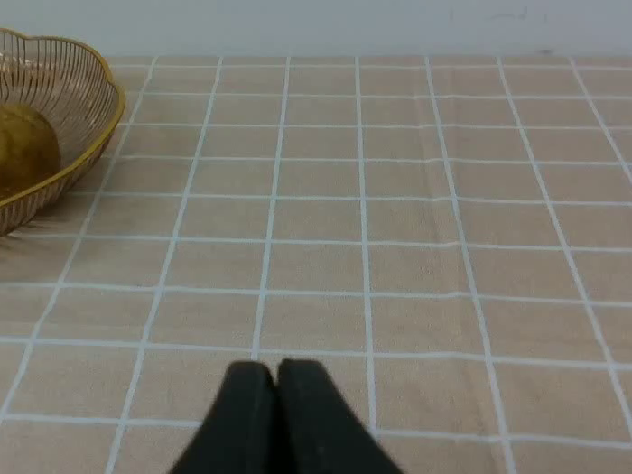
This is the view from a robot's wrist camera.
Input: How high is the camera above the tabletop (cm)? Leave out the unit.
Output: 24.5
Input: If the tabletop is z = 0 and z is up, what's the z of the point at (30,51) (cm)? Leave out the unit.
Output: 3.5
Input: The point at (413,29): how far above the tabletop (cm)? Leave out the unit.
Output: 1.8
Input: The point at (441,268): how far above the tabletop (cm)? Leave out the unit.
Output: 0.0
